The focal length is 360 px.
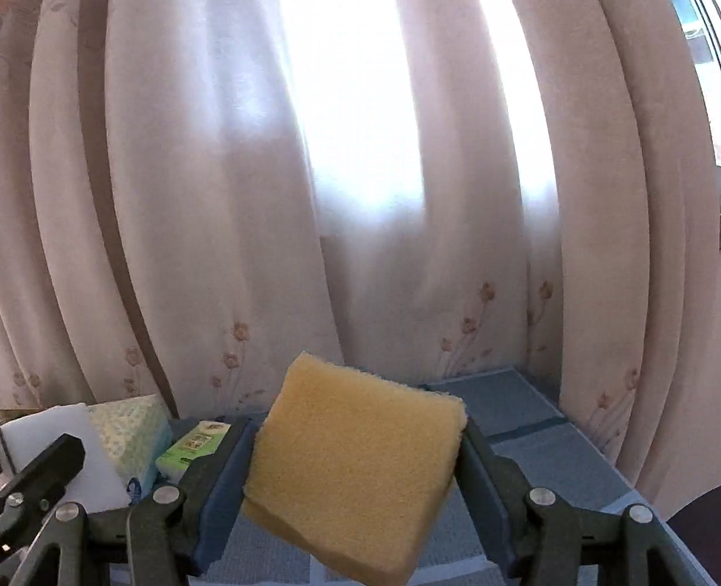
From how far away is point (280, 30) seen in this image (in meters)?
0.263

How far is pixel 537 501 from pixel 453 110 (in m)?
0.294

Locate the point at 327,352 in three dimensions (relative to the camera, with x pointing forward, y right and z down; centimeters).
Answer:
(33.7, -3.1, 5.6)

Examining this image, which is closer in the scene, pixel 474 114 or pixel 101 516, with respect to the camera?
pixel 101 516

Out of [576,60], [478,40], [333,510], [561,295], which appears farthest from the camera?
[561,295]

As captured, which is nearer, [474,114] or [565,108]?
[565,108]

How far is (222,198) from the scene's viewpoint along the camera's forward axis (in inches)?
11.16

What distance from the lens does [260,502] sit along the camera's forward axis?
0.089 meters

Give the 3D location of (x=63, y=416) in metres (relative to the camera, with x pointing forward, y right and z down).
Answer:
(0.115, -0.134, 0.052)

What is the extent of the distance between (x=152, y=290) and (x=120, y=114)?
176 mm

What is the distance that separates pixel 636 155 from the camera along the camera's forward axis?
0.178 m

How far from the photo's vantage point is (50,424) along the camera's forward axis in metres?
0.108

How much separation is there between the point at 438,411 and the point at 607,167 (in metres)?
0.213

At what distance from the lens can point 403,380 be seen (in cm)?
35.9

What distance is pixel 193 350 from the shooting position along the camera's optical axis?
329 millimetres

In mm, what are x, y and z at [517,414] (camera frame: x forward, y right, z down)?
(278, 136, 102)

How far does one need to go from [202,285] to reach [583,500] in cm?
34.7

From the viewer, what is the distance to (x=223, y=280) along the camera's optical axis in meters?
0.308

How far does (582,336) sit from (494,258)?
11.0 cm

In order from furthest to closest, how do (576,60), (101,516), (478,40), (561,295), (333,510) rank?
(561,295), (478,40), (576,60), (333,510), (101,516)

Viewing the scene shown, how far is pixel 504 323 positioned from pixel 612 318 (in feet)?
0.428

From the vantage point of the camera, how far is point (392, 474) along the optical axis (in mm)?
89

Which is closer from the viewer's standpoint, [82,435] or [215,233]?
[82,435]
